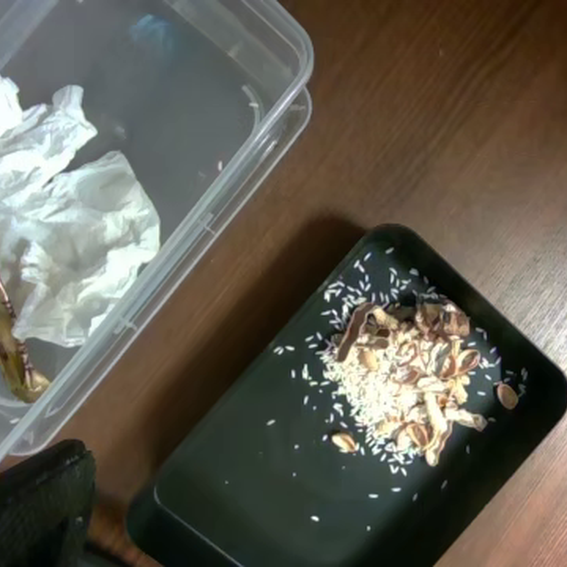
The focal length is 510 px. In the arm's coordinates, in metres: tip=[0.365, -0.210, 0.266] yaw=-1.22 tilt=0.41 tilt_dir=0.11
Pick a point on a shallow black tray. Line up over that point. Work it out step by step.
Shallow black tray: at (255, 474)
Spot straight below the gripper: (296, 320)
Gap right in the picture ~ -0.028 m
Gap up in the picture ~ -0.114 m
Picture right, in the arm's axes = (cos(yaw), sin(yaw)) = (cos(-1.22), sin(-1.22)) = (0.344, -0.939)
Picture up, in the arm's axes = (-sin(yaw), cos(yaw)) = (0.939, 0.344)
Move = gap right * picture right + gap up * picture up = -0.028 * (0.344, -0.939) + (-0.114) * (0.939, 0.344) = (-0.117, -0.013) m
New position = tip + move = (0.365, -0.210) + (-0.117, -0.013) = (0.248, -0.223) m
Length of the move = sqrt((-0.117)**2 + (-0.013)**2) = 0.118 m
Lined up to begin with (within 0.02 m)? 0.118 >= 0.02, so no
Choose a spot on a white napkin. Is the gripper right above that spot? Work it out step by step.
White napkin: at (71, 222)
Spot straight below the gripper: (296, 320)
Gap right in the picture ~ -0.144 m
Gap up in the picture ~ 0.063 m
Picture right, in the arm's axes = (cos(yaw), sin(yaw)) = (cos(-1.22), sin(-1.22)) = (0.344, -0.939)
Picture up, in the arm's axes = (-sin(yaw), cos(yaw)) = (0.939, 0.344)
Move = gap right * picture right + gap up * picture up = -0.144 * (0.344, -0.939) + 0.063 * (0.939, 0.344) = (0.010, 0.157) m
New position = tip + move = (0.365, -0.210) + (0.010, 0.157) = (0.375, -0.053) m
Length of the move = sqrt(0.010**2 + 0.157**2) = 0.157 m
Lined up (within 0.02 m)? 0.157 >= 0.02, so no
